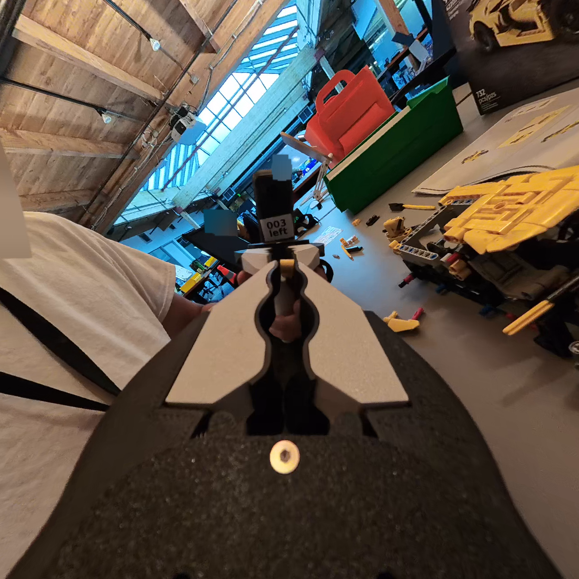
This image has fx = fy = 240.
(1) Quick sanity check: the red carrier at <347, 109> more than 73 inches out from the camera? (Y/N)
Solution: N
(2) What's the camera depth reading for the car at <501, 225>? Answer in a sentence.
Solution: The camera is 5.5 inches from the car at <501, 225>.
(3) Would the green bin at <401, 153> be more than 10 inches from the camera in this shot? (Y/N)
Solution: Y
(4) Depth reading at the point at <160, 32>? Tell me briefly.
Solution: Roughly 132.9 inches.
